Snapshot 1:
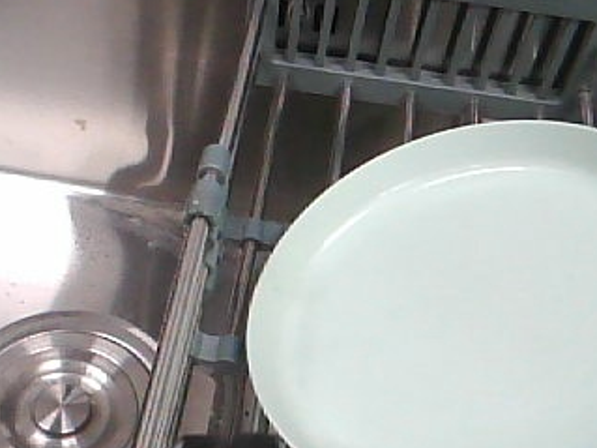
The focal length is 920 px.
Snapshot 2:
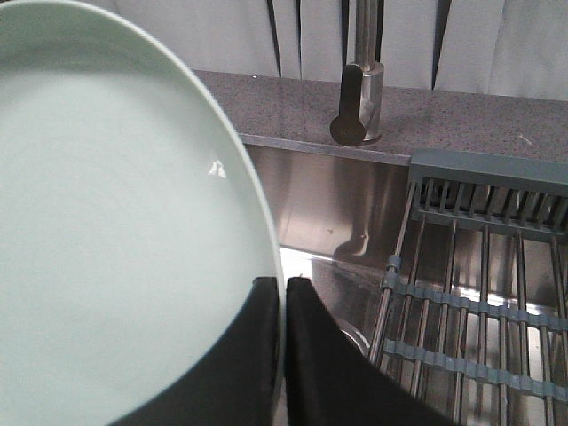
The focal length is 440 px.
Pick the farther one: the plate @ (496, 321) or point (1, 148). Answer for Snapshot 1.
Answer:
Point (1, 148)
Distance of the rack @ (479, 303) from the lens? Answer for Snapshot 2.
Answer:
43.2 centimetres
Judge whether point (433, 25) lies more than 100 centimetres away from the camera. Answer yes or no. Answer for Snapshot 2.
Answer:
No
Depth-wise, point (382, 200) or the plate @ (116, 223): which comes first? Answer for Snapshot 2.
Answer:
The plate @ (116, 223)
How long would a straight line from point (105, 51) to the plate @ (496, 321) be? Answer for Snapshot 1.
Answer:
29.4 centimetres
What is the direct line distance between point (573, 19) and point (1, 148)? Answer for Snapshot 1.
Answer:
36.4 centimetres
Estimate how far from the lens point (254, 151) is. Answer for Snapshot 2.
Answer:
61.2 centimetres
